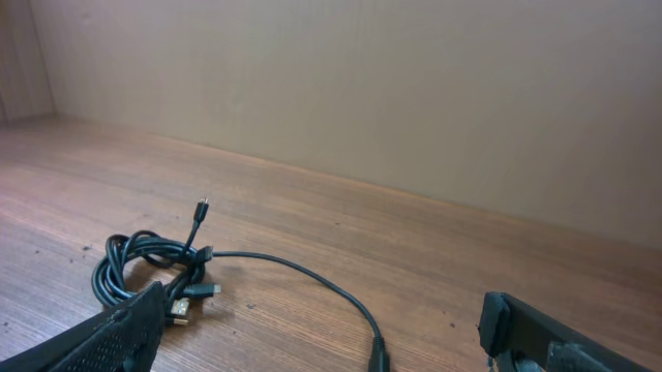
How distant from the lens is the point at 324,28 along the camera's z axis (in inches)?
22.95

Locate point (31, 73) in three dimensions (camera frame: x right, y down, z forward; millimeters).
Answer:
(-743, -280, 835)

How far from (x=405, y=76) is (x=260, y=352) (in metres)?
0.468

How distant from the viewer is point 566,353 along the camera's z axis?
0.213ft

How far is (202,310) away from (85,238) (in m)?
0.209

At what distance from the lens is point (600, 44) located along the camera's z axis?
459 mm

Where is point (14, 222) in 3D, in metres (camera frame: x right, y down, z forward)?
(-0.410, 0.049, 0.436)

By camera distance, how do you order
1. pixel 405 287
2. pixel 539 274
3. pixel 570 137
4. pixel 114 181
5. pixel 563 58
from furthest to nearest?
1. pixel 114 181
2. pixel 570 137
3. pixel 563 58
4. pixel 539 274
5. pixel 405 287

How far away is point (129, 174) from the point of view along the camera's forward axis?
0.598 metres

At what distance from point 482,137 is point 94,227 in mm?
595

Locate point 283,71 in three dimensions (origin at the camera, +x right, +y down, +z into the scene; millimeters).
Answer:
(-83, -217, 640)

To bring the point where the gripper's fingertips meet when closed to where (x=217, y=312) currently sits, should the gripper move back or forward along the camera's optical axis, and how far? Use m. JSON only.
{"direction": "forward", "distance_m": 0.238}

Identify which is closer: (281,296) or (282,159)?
(281,296)

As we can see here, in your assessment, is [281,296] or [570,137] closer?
[281,296]

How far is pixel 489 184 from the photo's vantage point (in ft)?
1.900

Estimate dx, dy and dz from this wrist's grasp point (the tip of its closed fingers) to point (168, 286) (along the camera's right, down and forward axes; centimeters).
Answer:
(-15.2, 6.2, 22.4)

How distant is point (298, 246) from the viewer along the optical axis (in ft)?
1.466

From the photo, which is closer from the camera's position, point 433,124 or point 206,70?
point 433,124

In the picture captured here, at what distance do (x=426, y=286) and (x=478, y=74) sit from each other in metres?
0.343

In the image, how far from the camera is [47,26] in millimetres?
811

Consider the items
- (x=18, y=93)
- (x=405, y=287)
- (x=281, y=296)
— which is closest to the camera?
(x=281, y=296)

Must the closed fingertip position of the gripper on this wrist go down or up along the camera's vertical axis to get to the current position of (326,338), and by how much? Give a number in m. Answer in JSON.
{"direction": "down", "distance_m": 0.110}

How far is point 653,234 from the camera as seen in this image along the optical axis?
516mm

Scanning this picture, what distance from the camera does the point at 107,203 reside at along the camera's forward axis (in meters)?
0.502

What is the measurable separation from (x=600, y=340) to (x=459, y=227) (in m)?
0.220

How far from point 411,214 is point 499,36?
301 mm

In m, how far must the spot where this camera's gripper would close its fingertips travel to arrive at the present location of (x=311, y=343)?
0.242
